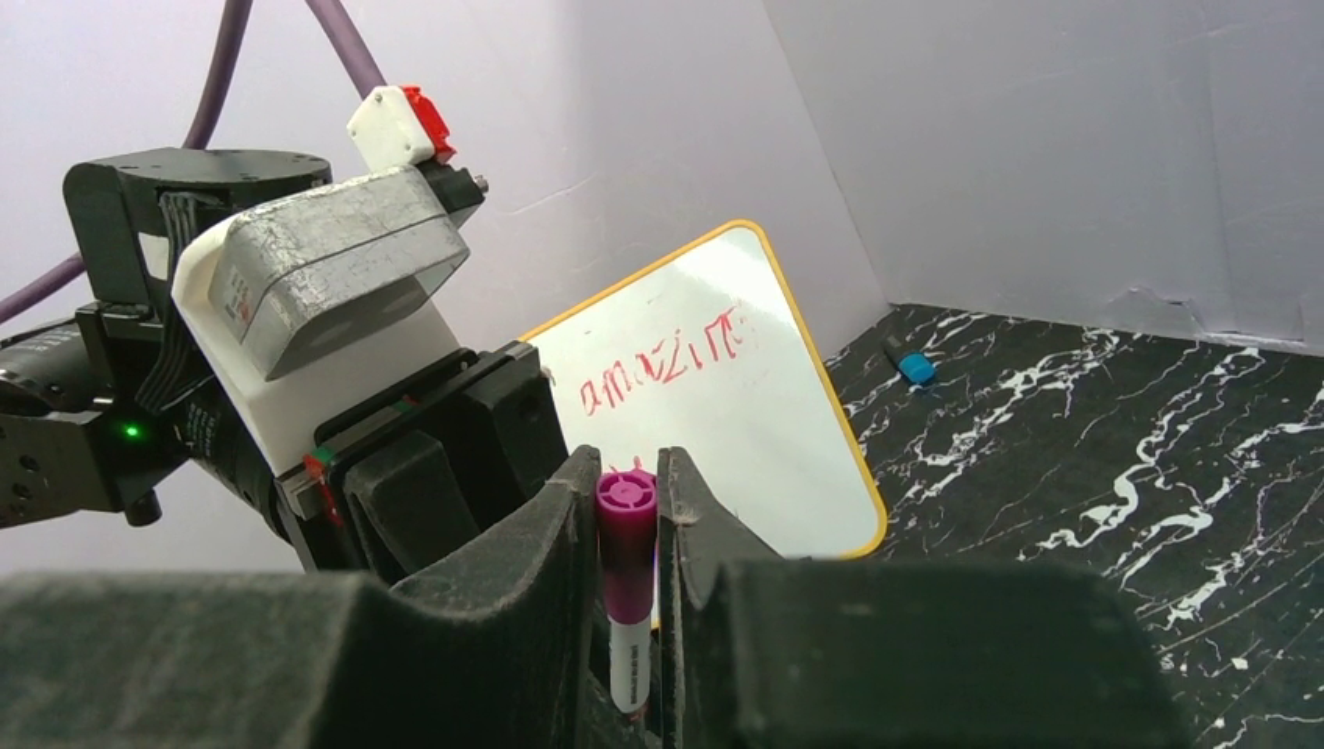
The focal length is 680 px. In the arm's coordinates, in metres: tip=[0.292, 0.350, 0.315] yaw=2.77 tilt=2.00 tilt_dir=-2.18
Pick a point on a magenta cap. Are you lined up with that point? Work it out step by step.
Magenta cap: pixel (626, 490)
Spot straight below the gripper: below the picture
Gap right in the picture ≈ 0.003 m
Gap up in the picture ≈ -0.020 m, ignoring height (the point only appears above the landing spot because of the viewpoint)
Picture right, in the arm's axes = (cos(yaw), sin(yaw)) = (cos(2.77), sin(2.77)) = (-0.932, 0.363)
Picture up, in the arm's axes = (-sin(yaw), cos(yaw)) = (-0.363, -0.932)
Move = gap right × picture right + gap up × picture up = 0.003 × (-0.932, 0.363) + (-0.020) × (-0.363, -0.932) = (0.004, 0.020) m
New position = tip + move = (0.292, 0.350) + (0.004, 0.020) = (0.296, 0.370) m
Distance to move = √(0.004² + 0.020²) = 0.02040 m
Lined up (within 0.02 m)? 0.02040 ≥ 0.02, so no
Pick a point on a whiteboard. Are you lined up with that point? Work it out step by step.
Whiteboard: pixel (683, 365)
Spot straight below the gripper: below the picture
Gap right in the picture ≈ -0.031 m
Gap up in the picture ≈ 0.380 m
Picture right, in the arm's axes = (cos(yaw), sin(yaw)) = (cos(2.77), sin(2.77)) = (-0.932, 0.363)
Picture up, in the arm's axes = (-sin(yaw), cos(yaw)) = (-0.363, -0.932)
Move = gap right × picture right + gap up × picture up = -0.031 × (-0.932, 0.363) + 0.380 × (-0.363, -0.932) = (-0.109, -0.365) m
New position = tip + move = (0.292, 0.350) + (-0.109, -0.365) = (0.183, -0.015) m
Distance to move = √((-0.109)² + (-0.365)²) = 0.381 m
Lined up (within 0.02 m)? 0.381 ≥ 0.02, so no
